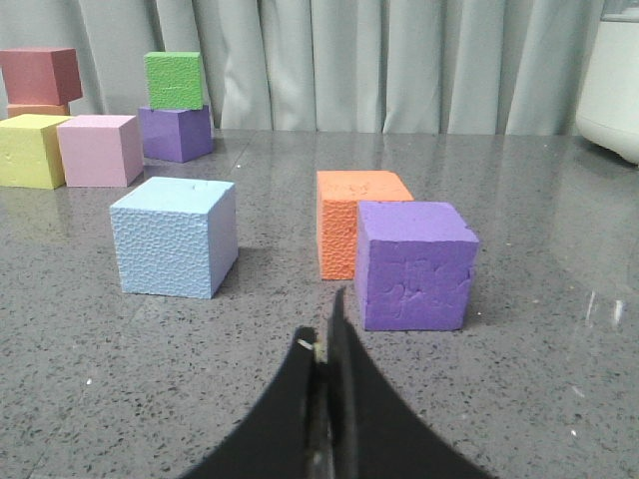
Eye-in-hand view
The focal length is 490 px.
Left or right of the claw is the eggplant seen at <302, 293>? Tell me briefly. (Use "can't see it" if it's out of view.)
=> can't see it
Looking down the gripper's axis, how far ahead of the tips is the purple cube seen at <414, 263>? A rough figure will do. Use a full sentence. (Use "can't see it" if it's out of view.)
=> In the pointing direction, the distance still to close between the jaws and the purple cube seen at <414, 263> is 145 mm.
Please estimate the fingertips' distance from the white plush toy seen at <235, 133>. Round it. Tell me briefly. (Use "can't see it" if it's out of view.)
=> can't see it
